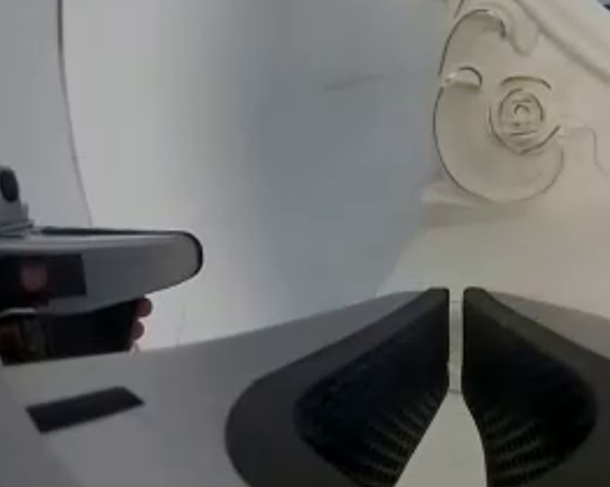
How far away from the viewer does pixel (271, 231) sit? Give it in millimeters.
484 millimeters.
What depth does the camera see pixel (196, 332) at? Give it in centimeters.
65 centimeters.
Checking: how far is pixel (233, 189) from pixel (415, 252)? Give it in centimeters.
28 centimeters.
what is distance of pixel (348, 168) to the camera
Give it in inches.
15 inches.
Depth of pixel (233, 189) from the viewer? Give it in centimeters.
49 centimeters.
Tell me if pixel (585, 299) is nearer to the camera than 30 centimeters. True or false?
True.
